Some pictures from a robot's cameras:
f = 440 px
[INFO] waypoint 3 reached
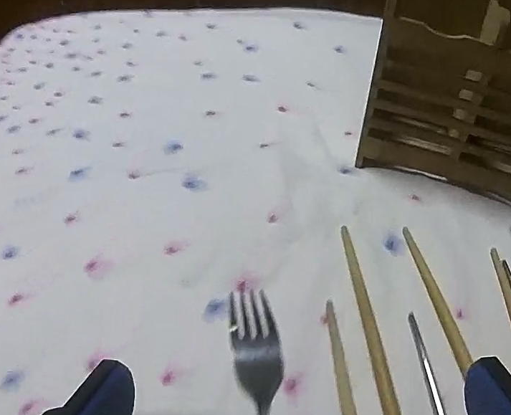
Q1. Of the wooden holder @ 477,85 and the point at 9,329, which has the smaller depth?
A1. point at 9,329

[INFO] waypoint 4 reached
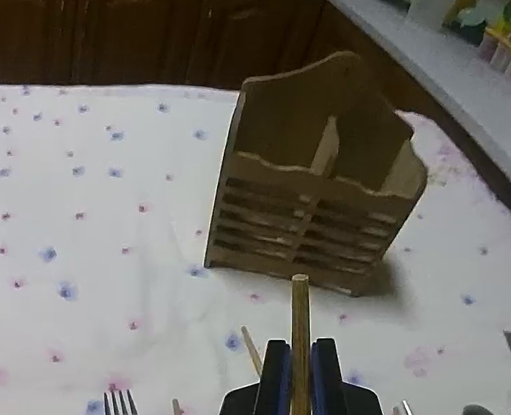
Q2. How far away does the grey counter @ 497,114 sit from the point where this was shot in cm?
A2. 73.1

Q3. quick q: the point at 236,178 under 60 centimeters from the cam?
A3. Yep.

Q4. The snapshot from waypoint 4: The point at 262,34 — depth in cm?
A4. 126.6

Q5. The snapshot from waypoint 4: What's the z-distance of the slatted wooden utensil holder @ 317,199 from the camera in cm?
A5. 31.9

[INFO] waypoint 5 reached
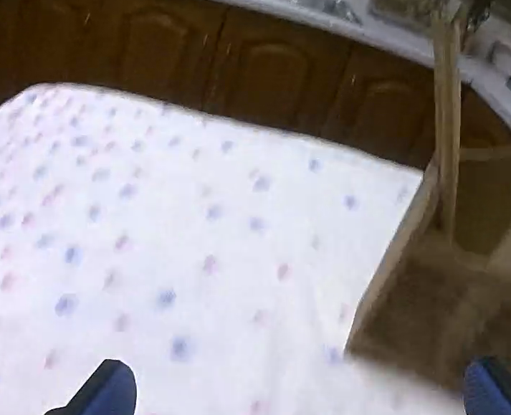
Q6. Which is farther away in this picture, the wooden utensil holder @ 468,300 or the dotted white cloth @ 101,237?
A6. dotted white cloth

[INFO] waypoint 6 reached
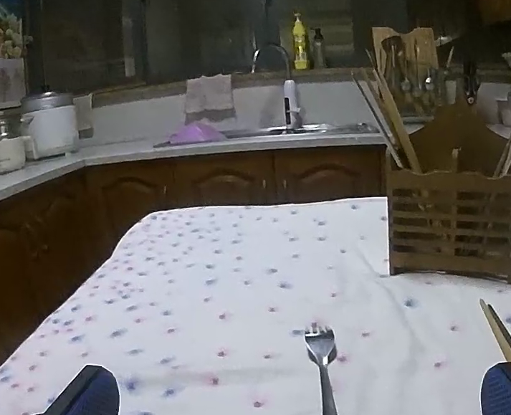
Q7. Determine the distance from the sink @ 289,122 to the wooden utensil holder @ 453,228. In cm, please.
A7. 145.8

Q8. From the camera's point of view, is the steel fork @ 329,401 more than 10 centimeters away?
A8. Yep.

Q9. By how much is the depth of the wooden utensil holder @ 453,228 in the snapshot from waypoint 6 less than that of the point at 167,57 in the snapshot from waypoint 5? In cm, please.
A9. 75.8

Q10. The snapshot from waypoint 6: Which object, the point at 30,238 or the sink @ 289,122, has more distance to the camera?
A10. sink @ 289,122

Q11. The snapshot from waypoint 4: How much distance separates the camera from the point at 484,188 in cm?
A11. 59.1

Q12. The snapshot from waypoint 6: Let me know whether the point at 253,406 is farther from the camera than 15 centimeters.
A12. Yep.

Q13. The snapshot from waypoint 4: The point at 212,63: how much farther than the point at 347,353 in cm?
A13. 96.4

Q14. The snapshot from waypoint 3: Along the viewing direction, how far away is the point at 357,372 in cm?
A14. 20.0

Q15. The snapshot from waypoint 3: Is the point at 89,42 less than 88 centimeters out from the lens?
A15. Yep.

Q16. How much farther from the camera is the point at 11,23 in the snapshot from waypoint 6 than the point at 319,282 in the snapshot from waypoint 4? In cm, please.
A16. 162.7

